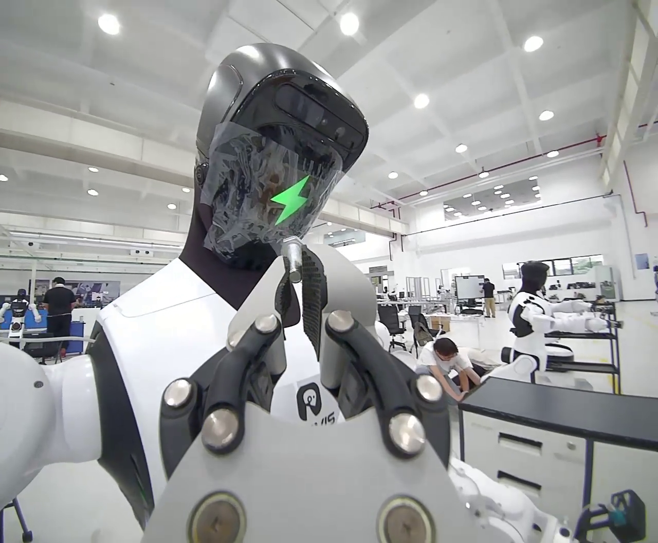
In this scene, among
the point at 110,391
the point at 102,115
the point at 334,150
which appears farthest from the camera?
the point at 102,115

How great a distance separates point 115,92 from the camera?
10.564 feet

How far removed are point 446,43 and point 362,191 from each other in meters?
3.68

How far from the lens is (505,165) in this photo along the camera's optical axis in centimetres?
516.0

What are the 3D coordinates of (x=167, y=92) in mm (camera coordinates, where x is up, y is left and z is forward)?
(2345, 2100, 3297)

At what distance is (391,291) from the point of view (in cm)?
659.3

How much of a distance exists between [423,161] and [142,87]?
4951mm

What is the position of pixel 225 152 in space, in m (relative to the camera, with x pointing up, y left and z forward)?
(0.102, 0.089, 0.230)

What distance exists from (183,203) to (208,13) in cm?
383.5

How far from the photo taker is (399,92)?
3.47 m

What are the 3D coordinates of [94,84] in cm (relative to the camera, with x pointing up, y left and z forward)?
(238.0, 300.6, 305.7)

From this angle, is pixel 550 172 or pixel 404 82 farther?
pixel 550 172

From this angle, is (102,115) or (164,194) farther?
(164,194)

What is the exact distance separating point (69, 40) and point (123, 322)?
4366 millimetres

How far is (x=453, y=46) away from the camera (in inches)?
109.25

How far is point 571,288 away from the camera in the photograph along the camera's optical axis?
4.43 metres

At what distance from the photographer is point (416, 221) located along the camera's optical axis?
23.716 ft

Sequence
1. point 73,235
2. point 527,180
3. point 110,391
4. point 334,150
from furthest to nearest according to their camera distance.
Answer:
point 527,180
point 73,235
point 334,150
point 110,391

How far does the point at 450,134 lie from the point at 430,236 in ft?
10.62

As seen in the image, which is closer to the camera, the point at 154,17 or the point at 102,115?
the point at 154,17

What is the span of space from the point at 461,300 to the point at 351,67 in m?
4.74

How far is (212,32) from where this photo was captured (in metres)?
2.60

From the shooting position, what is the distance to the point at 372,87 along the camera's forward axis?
3409 mm
